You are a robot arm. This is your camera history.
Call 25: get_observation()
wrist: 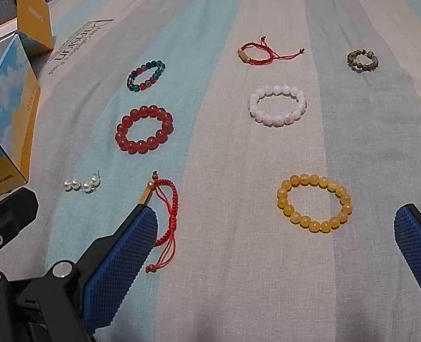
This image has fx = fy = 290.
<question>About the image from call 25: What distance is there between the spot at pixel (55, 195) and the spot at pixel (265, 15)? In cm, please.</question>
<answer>50.4</answer>
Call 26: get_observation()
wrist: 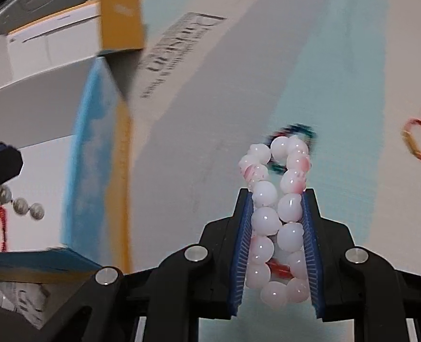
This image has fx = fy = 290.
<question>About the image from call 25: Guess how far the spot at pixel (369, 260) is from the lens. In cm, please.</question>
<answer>21.7</answer>
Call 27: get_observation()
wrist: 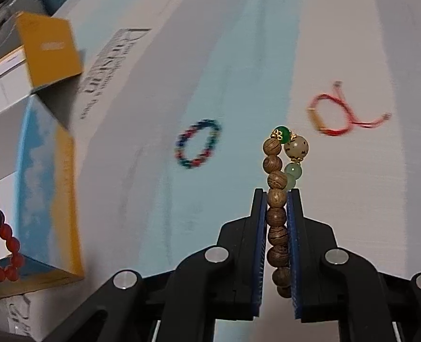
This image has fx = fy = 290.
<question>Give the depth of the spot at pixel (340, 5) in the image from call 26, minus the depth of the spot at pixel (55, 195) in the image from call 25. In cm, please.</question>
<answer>18.0</answer>
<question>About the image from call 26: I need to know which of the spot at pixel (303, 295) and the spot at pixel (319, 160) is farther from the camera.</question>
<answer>spot at pixel (319, 160)</answer>
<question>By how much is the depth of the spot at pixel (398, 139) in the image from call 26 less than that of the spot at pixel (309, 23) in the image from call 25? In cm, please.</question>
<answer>17.6</answer>
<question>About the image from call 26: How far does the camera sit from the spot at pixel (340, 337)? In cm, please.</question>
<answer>22.4</answer>
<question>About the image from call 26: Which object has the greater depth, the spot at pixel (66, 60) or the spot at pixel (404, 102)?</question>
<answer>spot at pixel (66, 60)</answer>
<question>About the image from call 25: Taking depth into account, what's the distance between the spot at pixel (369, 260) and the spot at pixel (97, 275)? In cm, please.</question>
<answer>22.3</answer>
